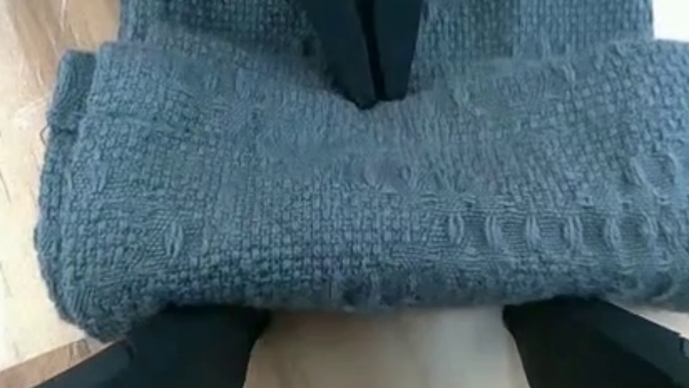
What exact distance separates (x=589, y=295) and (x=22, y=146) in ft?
0.365

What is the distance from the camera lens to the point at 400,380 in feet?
0.338

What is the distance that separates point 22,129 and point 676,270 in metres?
0.125

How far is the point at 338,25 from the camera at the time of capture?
0.326 feet

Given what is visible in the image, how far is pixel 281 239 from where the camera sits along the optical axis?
8.5 centimetres

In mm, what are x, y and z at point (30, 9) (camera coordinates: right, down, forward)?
(-68, -40, 116)

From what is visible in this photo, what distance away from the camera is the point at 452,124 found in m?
0.100

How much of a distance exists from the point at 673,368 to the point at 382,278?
0.041 meters

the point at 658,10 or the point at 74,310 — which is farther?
the point at 658,10

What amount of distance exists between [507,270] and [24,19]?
0.111 metres

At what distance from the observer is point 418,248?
3.41 inches

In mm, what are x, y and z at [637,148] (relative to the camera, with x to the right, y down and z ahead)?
(51, -8, 94)

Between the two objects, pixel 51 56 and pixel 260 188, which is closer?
pixel 260 188

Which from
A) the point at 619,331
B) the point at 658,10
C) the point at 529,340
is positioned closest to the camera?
the point at 619,331

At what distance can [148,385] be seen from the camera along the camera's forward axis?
60 mm

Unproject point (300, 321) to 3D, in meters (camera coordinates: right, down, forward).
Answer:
(-0.009, 0.025, 0.104)

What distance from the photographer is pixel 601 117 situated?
0.097 m

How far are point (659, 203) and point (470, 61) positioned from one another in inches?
1.69

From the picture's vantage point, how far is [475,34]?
10.9 centimetres

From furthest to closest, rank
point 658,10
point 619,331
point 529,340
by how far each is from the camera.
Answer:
point 658,10 > point 529,340 > point 619,331

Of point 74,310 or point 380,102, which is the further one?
point 380,102

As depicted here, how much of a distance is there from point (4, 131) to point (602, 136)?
11.6 centimetres

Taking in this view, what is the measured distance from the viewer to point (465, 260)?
8.7cm
